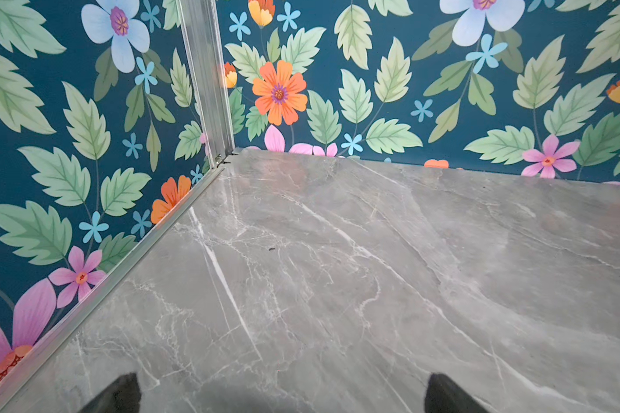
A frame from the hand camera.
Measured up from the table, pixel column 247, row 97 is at 6.4 cm.
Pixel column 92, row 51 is 15.5 cm above the table.
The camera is 19.4 cm above the table.
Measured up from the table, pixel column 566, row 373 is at 0.0 cm.
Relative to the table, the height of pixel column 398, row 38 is 13.9 cm.
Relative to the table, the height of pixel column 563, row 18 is 15.3 cm.
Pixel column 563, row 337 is 0.0 cm above the table.
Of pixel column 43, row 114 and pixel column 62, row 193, pixel column 43, row 114 is higher.
